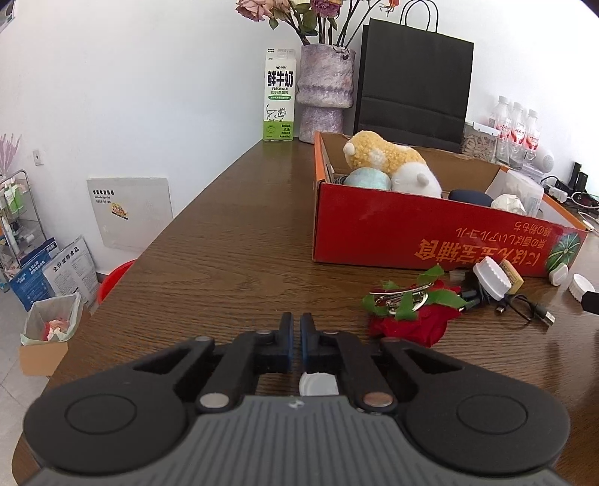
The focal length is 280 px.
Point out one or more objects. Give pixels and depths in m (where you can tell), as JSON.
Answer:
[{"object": "hair clip", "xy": [397, 293], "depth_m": 0.159}, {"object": "milk carton", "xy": [280, 95], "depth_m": 0.568}, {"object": "dark brown wooden table", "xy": [232, 239], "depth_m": 0.261}, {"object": "red cardboard box", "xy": [430, 232], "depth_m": 0.204}, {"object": "white cap", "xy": [318, 384]}, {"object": "black cable", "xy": [524, 306]}]

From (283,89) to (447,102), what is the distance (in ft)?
1.24

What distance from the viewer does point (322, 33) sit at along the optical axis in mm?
452

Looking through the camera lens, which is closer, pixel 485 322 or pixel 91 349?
pixel 91 349

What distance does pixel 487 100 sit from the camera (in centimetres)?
55.1

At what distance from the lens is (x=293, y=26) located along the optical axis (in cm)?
45.2

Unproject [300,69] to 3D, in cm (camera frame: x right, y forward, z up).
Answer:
(0.8, 53.9, 41.0)

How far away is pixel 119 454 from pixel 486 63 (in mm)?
896

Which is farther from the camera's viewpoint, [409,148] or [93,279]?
[93,279]

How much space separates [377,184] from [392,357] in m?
0.22

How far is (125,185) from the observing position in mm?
855

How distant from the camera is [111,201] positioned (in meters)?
0.90

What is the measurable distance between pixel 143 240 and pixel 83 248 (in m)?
0.42

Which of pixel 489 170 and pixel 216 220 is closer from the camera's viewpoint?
pixel 216 220

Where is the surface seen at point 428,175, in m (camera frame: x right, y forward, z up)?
(0.137, 0.261, 0.077)

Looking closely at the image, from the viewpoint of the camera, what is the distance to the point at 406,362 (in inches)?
2.92

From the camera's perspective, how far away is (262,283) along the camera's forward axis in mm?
211

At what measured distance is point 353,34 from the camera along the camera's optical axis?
0.52m
